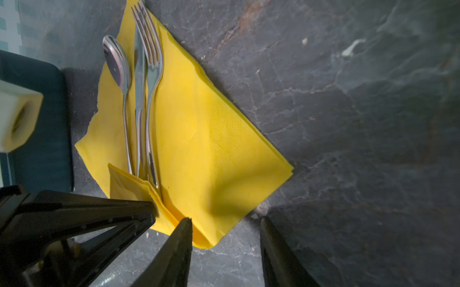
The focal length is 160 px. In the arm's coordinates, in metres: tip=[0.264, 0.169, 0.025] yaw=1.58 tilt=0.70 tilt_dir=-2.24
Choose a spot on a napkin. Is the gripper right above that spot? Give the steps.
Napkin: at (222, 168)
Going straight down, the gripper lands at: (235, 218)
Error right in the image ≈ -0.008 m
Error up in the image ≈ 0.031 m
Image right, in the arm's axes = (cos(yaw), sin(yaw)) = (cos(1.58), sin(1.58)) = (-0.009, 1.000)
Image up, in the arm's axes = (-sin(yaw), cos(yaw)) = (-1.000, -0.009)
Move = error right × image right + error up × image up = -0.008 × (-0.009, 1.000) + 0.031 × (-1.000, -0.009) = (-0.031, -0.008) m
Target = tip + move = (0.264, 0.169) + (-0.031, -0.008) = (0.233, 0.161) m
Distance to move = √((-0.031)² + (-0.008)²) = 0.032 m
Lined up (within 0.02 m)? 0.032 ≥ 0.02, so no
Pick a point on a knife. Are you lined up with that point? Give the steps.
Knife: at (139, 54)
Going straight down, the gripper lands at: (235, 218)
Error right in the image ≈ -0.097 m
Error up in the image ≈ 0.119 m
Image right, in the arm's axes = (cos(yaw), sin(yaw)) = (cos(1.58), sin(1.58)) = (-0.009, 1.000)
Image up, in the arm's axes = (-sin(yaw), cos(yaw)) = (-1.000, -0.009)
Move = error right × image right + error up × image up = -0.097 × (-0.009, 1.000) + 0.119 × (-1.000, -0.009) = (-0.118, -0.098) m
Target = tip + move = (0.264, 0.169) + (-0.118, -0.098) = (0.146, 0.071) m
Distance to move = √((-0.118)² + (-0.098)²) = 0.153 m
Lined up (within 0.02 m)? 0.153 ≥ 0.02, so no
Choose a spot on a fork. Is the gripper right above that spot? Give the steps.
Fork: at (149, 36)
Going straight down, the gripper lands at: (235, 218)
Error right in the image ≈ -0.079 m
Error up in the image ≈ 0.129 m
Image right, in the arm's axes = (cos(yaw), sin(yaw)) = (cos(1.58), sin(1.58)) = (-0.009, 1.000)
Image up, in the arm's axes = (-sin(yaw), cos(yaw)) = (-1.000, -0.009)
Move = error right × image right + error up × image up = -0.079 × (-0.009, 1.000) + 0.129 × (-1.000, -0.009) = (-0.128, -0.080) m
Target = tip + move = (0.264, 0.169) + (-0.128, -0.080) = (0.136, 0.089) m
Distance to move = √((-0.128)² + (-0.080)²) = 0.151 m
Lined up (within 0.02 m)? 0.151 ≥ 0.02, so no
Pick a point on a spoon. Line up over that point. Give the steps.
Spoon: at (114, 53)
Going straight down, the gripper lands at: (235, 218)
Error right in the image ≈ -0.118 m
Error up in the image ≈ 0.121 m
Image right, in the arm's axes = (cos(yaw), sin(yaw)) = (cos(1.58), sin(1.58)) = (-0.009, 1.000)
Image up, in the arm's axes = (-sin(yaw), cos(yaw)) = (-1.000, -0.009)
Move = error right × image right + error up × image up = -0.118 × (-0.009, 1.000) + 0.121 × (-1.000, -0.009) = (-0.120, -0.119) m
Target = tip + move = (0.264, 0.169) + (-0.120, -0.119) = (0.144, 0.050) m
Distance to move = √((-0.120)² + (-0.119)²) = 0.169 m
Lined up to begin with (within 0.02 m)? 0.169 ≥ 0.02, so no
